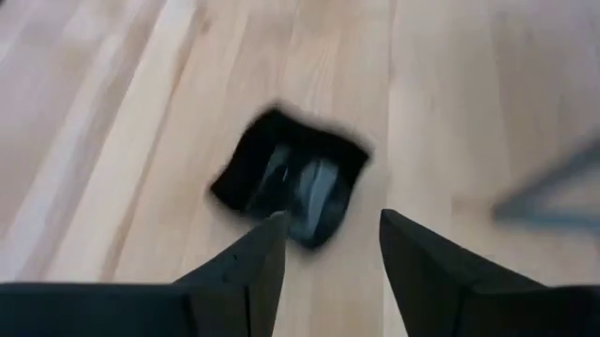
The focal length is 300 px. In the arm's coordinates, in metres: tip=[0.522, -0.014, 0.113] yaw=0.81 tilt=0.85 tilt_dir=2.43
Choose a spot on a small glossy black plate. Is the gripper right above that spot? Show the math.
Small glossy black plate: at (291, 178)
Where the gripper would land: (324, 271)
Error right in the picture ≈ -0.021 m
Error up in the picture ≈ 0.055 m
Picture right, in the arm's axes = (cos(yaw), sin(yaw)) = (cos(0.81), sin(0.81)) = (0.689, 0.724)
Picture up, in the arm's axes = (-sin(yaw), cos(yaw)) = (-0.724, 0.689)
Move = error right × picture right + error up × picture up = -0.021 × (0.689, 0.724) + 0.055 × (-0.724, 0.689) = (-0.054, 0.023) m
New position = tip + move = (0.522, -0.014) + (-0.054, 0.023) = (0.468, 0.009) m
Distance to move = √((-0.054)² + 0.023²) = 0.059 m
Lined up (within 0.02 m)? 0.059 ≥ 0.02, so no
